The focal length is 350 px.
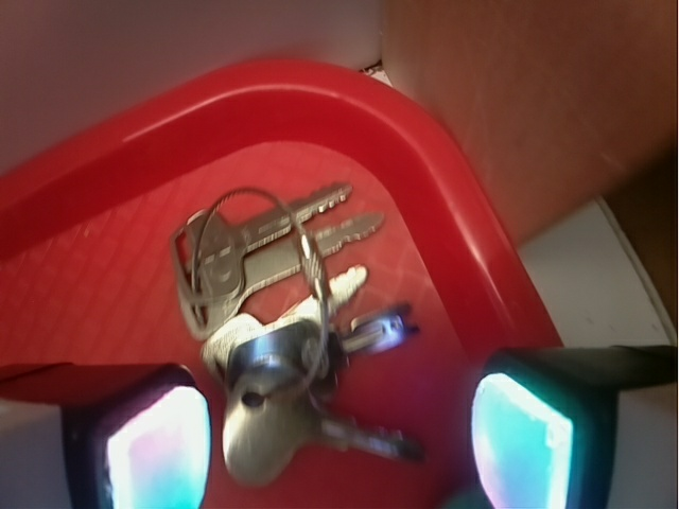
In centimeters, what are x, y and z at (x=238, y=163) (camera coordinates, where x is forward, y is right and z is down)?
(11.1, -2.7, -3.1)

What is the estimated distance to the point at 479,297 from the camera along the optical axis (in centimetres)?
8.3

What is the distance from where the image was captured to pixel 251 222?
10.3cm

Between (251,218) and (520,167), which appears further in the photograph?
(251,218)

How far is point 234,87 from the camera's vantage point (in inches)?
3.89

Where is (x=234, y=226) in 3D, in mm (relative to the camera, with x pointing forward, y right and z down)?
(104, -26, -10)

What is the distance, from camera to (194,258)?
4.04 inches

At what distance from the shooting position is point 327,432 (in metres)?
0.09

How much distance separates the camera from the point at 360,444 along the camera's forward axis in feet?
0.29

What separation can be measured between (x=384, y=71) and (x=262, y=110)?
48mm

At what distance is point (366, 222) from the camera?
0.10 meters

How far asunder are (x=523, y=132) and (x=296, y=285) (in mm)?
66

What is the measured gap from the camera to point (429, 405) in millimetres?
90

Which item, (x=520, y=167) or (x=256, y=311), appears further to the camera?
(x=256, y=311)

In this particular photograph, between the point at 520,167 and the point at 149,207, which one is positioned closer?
the point at 520,167

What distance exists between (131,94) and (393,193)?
0.08 m

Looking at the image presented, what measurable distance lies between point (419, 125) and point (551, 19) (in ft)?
0.15

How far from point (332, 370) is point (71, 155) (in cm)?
9.9

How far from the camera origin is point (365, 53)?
0.12 m

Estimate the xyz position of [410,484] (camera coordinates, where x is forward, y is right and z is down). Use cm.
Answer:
(8.6, 2.2, 5.7)

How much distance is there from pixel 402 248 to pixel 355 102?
0.139 feet
